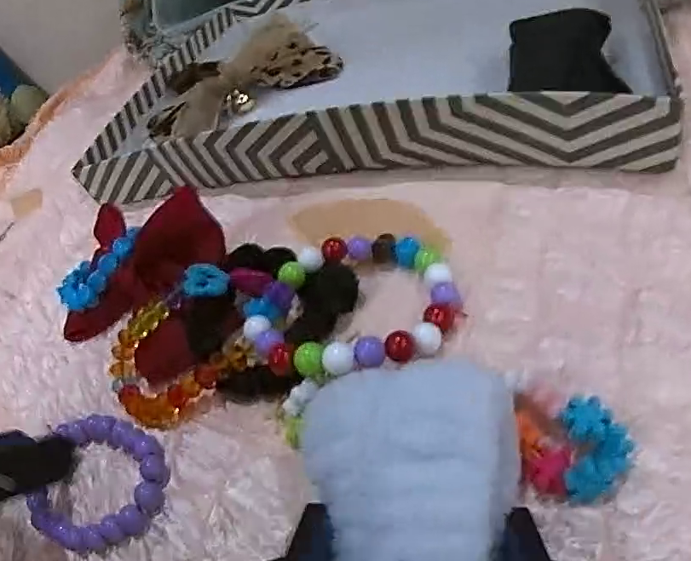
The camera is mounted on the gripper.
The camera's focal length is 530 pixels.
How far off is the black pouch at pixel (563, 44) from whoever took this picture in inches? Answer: 8.1 in
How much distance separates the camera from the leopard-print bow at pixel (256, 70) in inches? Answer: 12.2 in
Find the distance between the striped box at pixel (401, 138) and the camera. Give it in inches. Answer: 8.2 in
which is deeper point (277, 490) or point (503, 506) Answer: point (277, 490)
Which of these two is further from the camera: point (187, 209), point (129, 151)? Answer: point (129, 151)
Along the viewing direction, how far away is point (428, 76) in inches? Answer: 10.8 in
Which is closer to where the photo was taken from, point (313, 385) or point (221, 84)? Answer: point (313, 385)
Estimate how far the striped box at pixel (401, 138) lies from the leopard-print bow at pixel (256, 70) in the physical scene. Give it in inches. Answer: 5.9 in
